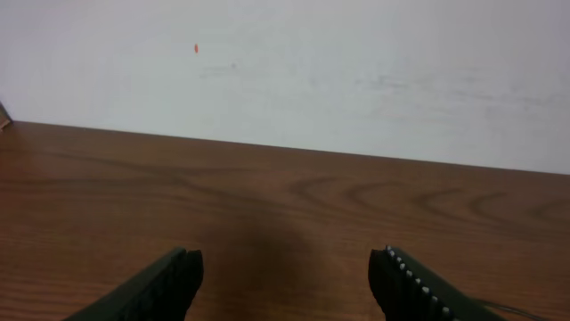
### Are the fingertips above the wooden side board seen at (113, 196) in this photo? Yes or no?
no

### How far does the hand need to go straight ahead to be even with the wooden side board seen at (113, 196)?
29.2 cm

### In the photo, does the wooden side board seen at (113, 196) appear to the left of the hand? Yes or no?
yes

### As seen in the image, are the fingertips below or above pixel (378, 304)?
above

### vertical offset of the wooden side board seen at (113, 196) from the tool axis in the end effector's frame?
down by 16.5 cm

